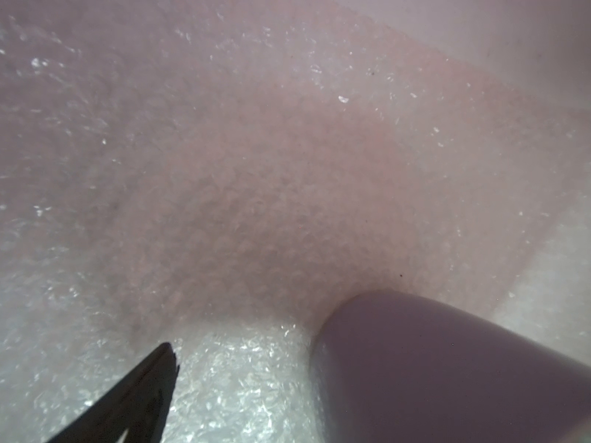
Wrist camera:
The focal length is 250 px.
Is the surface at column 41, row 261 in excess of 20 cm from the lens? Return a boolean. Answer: false
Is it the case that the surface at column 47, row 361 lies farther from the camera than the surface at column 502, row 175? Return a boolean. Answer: false
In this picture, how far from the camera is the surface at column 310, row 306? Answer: I'd estimate 12.4 cm.
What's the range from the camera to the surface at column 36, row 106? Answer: It's 9.1 cm away.
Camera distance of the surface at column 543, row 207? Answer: Approximately 15.6 cm.
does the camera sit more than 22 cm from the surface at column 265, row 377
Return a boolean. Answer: false
